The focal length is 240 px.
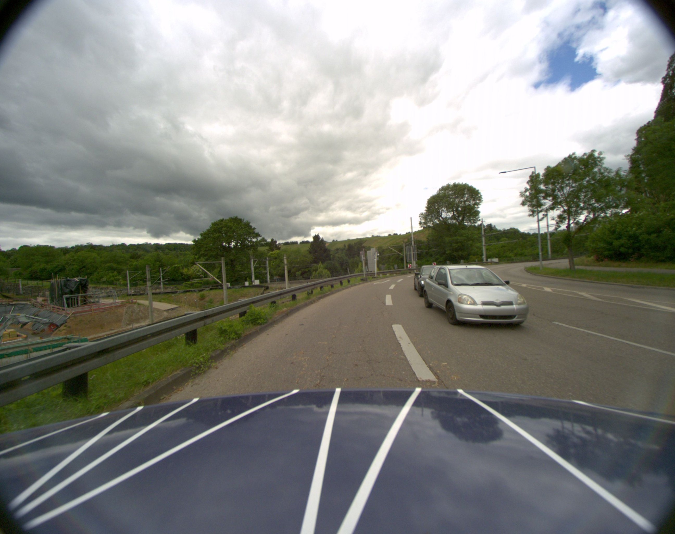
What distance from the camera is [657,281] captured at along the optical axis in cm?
1238

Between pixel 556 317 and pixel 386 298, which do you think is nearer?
pixel 556 317

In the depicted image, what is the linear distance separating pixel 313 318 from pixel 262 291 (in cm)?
4372

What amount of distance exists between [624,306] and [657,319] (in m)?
2.21

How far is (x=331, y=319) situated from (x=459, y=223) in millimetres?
75386

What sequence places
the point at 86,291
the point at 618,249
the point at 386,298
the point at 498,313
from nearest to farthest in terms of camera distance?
1. the point at 498,313
2. the point at 386,298
3. the point at 618,249
4. the point at 86,291

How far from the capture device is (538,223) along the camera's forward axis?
21.4 m

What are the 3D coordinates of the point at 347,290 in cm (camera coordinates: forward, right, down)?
(1606, 56, 137)

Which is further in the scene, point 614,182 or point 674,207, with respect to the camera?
point 674,207

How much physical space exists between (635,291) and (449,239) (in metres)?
60.3

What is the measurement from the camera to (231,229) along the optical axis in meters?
61.4

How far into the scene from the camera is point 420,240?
252 feet

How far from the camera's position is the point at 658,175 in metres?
11.9

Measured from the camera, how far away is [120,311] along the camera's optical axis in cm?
3810

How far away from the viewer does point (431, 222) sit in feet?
239

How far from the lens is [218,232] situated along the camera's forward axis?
2404 inches

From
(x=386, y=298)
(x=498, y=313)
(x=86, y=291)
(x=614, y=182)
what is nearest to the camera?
(x=498, y=313)

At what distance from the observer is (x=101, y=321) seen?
1363 inches

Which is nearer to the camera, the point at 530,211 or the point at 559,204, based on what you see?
the point at 559,204

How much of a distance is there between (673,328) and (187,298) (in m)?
60.0

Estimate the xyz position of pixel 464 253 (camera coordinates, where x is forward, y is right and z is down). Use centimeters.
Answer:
(6809, 3615, -460)

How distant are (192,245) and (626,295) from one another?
78.5 meters

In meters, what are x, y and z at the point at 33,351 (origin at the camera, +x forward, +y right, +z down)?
(16.71, -21.52, 5.72)
